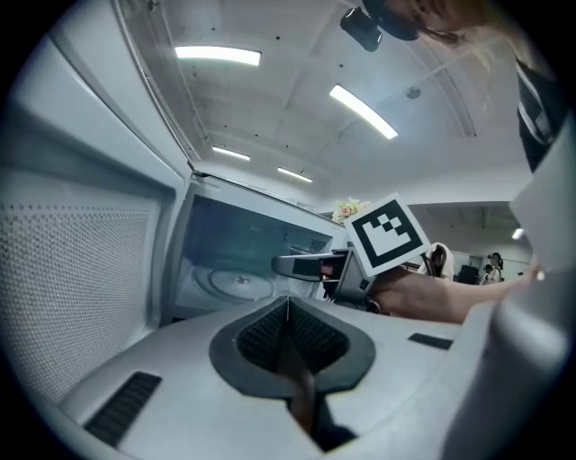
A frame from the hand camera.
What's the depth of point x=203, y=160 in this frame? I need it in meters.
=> about 4.562 meters
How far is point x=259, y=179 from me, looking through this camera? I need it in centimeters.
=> about 538.3 centimeters
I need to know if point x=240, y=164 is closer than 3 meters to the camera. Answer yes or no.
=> no
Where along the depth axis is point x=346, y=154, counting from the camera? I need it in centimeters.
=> about 385.7 centimeters
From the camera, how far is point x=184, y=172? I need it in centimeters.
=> about 12.8 centimeters
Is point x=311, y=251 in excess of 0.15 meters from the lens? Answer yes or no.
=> yes
